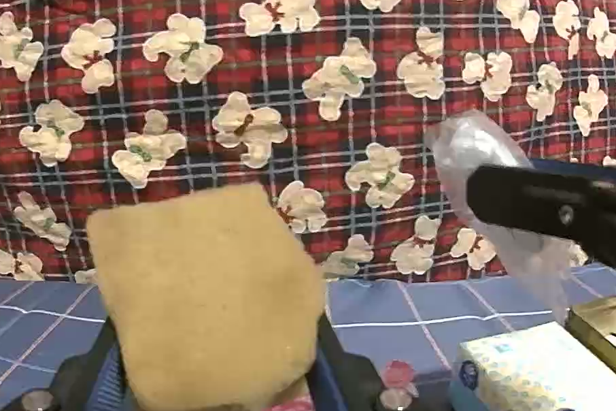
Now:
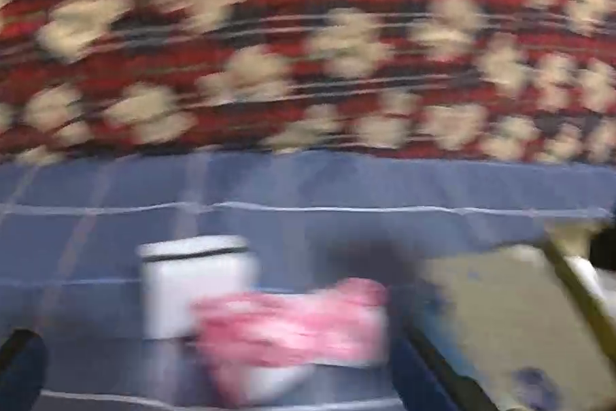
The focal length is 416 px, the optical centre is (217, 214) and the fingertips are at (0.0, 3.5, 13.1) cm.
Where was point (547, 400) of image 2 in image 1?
out of view
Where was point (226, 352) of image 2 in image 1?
out of view
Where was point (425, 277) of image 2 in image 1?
[457, 360]
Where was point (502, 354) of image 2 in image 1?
[532, 402]
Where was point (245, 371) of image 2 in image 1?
out of view
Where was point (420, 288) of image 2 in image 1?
[455, 371]
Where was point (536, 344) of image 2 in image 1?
[566, 391]
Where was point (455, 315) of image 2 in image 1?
[484, 378]
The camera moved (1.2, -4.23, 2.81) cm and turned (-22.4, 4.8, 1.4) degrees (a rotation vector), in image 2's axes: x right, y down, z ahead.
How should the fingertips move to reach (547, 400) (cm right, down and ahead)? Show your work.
Match in image 1: out of view, so can't triangulate
Estimated depth ~ 13.7 cm
Right of the camera ~ 15.8 cm
Down from the camera ~ 8.9 cm
From the fingertips = (right, down, depth) - fingertips = (15.8, 8.9, 13.7) - (0.0, 3.5, 13.1) = (15.8, 5.4, 0.6) cm
Between the fingers? no
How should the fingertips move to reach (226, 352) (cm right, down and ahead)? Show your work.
Match in image 1: out of view, so can't triangulate
Estimated depth ~ 18.5 cm
Right of the camera ~ 0.4 cm
Down from the camera ~ 6.4 cm
From the fingertips = (right, down, depth) - fingertips = (0.4, 6.4, 18.5) - (0.0, 3.5, 13.1) = (0.4, 2.9, 5.4) cm
Between the fingers? no
